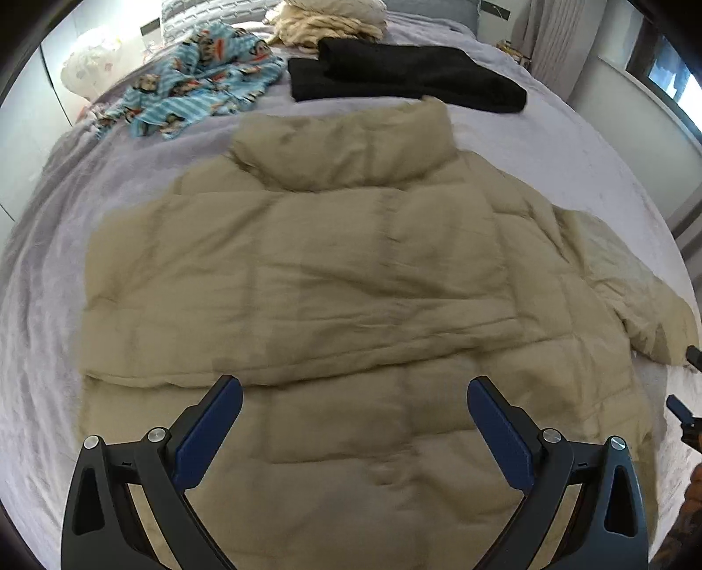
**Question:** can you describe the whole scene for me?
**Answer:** a beige quilted puffer jacket is spread over a bed with a pale greyish-lavender cover, partly folded, with one sleeve sticking out to the right. behind it are a crumpled blue patterned cloth, a folded black item and a bundled tan cloth. two dark gripper fingers with blue pads reach in from the bottom, and there's a window on the right.

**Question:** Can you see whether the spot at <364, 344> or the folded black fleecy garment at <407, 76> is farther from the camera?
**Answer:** The folded black fleecy garment at <407, 76>.

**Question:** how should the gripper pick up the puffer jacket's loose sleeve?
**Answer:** pinch the fabric gently near the cuff end and lift it slowly so the thin quilted shell doesn't snag.

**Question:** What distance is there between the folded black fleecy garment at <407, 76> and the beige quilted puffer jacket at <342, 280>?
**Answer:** 43.6cm.

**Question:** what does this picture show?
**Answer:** a gripper's view of a partly folded beige puffer jacket on a bed, with a few other cloth items behind it.

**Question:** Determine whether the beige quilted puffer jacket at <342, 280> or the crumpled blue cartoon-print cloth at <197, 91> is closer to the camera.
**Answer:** The beige quilted puffer jacket.

